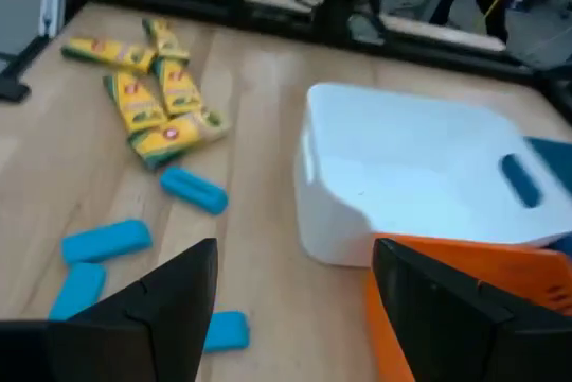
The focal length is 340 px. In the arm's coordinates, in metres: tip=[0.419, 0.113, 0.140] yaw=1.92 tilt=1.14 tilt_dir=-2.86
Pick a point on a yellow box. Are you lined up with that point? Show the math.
Yellow box: pixel (144, 116)
Going straight down, the gripper lands at: (245, 381)
Offset right in the picture ≈ -0.110 m
Offset up in the picture ≈ 0.220 m
Picture right, in the arm's axes = (cos(yaw), sin(yaw)) = (cos(1.92), sin(1.92)) = (-0.342, 0.940)
Picture up, in the arm's axes = (-sin(yaw), cos(yaw)) = (-0.940, -0.342)
Move = offset right * picture right + offset up * picture up = -0.110 * (-0.342, 0.940) + 0.220 * (-0.940, -0.342) = (-0.169, -0.179) m
New position = tip + move = (0.419, 0.113) + (-0.169, -0.179) = (0.250, -0.066) m
Distance to move = sqrt((-0.169)^2 + (-0.179)^2) = 0.246 m
Lined up (within 0.02 m)? 0.246 >= 0.02, so no
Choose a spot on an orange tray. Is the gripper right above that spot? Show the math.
Orange tray: pixel (534, 272)
Going straight down, the gripper lands at: (245, 381)
Offset right in the picture ≈ 0.209 m
Offset up in the picture ≈ 0.073 m
Picture right, in the arm's axes = (cos(yaw), sin(yaw)) = (cos(1.92), sin(1.92)) = (-0.342, 0.940)
Picture up, in the arm's axes = (-sin(yaw), cos(yaw)) = (-0.940, -0.342)
Move = offset right * picture right + offset up * picture up = 0.209 * (-0.342, 0.940) + 0.073 * (-0.940, -0.342) = (-0.140, 0.171) m
New position = tip + move = (0.419, 0.113) + (-0.140, 0.171) = (0.279, 0.284) m
Distance to move = sqrt((-0.140)^2 + 0.171^2) = 0.221 m
Lined up (within 0.02 m)? 0.221 >= 0.02, so no
